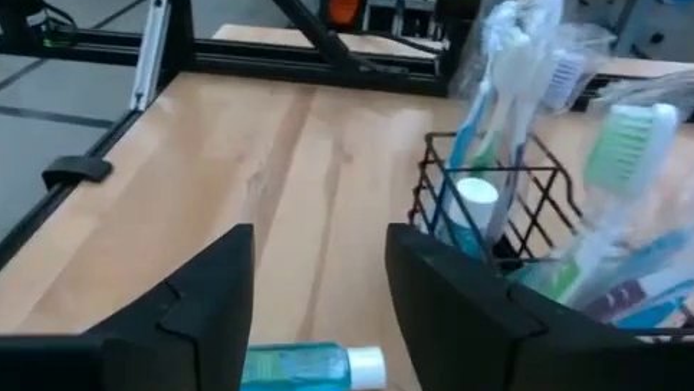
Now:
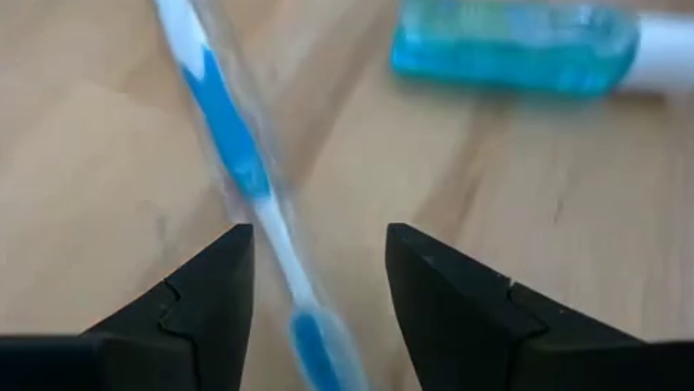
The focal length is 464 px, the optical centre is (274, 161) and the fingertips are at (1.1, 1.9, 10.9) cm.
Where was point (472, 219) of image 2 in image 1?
out of view
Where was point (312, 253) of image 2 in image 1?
out of view
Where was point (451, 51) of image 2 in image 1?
[258, 390]
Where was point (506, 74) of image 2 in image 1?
out of view
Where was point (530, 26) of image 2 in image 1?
[295, 365]
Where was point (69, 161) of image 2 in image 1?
out of view
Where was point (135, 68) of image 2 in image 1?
out of view
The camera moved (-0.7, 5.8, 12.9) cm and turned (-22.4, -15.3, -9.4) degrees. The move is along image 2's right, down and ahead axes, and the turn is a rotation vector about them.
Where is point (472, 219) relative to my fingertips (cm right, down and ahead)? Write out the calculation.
In image 1: out of view, so can't triangulate
Depth ≈ 13.3 cm
Right of the camera = (x - centre x) × depth / focal length = (472 - 274) × 13.3 / 464 = 5.7 cm
Down from the camera = (y - centre y) × depth / focal length = (219 - 161) × 13.3 / 464 = 1.7 cm
Offset = (right, down, depth) - fingertips = (5.7, 1.7, 13.3) - (1.1, 1.9, 10.9) = (4.6, -0.2, 2.4) cm
If I closed now, would that point be between the fingertips? no
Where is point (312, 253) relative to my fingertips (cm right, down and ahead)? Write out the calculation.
In image 1: out of view, so can't triangulate
Depth ≈ 13.0 cm
Right of the camera = (x - centre x) × depth / focal length = (312 - 274) × 13.0 / 464 = 1.1 cm
Down from the camera = (y - centre y) × depth / focal length = (253 - 161) × 13.0 / 464 = 2.6 cm
Offset = (right, down, depth) - fingertips = (1.1, 2.6, 13.0) - (1.1, 1.9, 10.9) = (0.0, 0.7, 2.1) cm
If I closed now, would that point be between the fingertips? no
